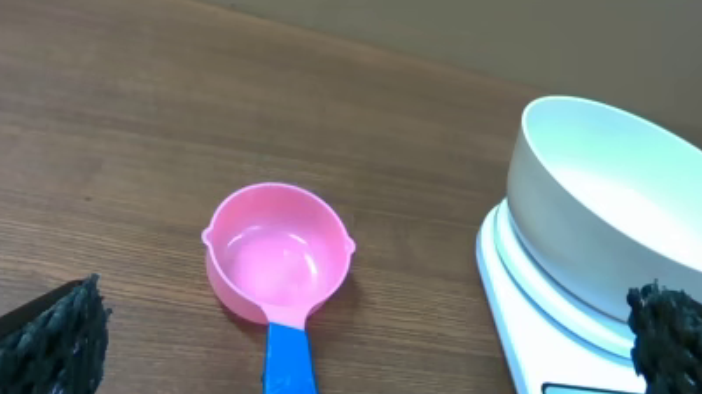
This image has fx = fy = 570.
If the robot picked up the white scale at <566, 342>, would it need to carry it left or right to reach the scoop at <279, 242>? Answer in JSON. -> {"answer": "left"}
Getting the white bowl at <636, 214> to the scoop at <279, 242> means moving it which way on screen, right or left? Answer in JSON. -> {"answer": "left"}
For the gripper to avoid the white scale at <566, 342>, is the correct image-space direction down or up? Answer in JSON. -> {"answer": "up"}
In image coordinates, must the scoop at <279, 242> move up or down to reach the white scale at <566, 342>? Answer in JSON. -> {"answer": "down"}
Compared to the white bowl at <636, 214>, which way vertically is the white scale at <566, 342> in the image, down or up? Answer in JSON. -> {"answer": "down"}
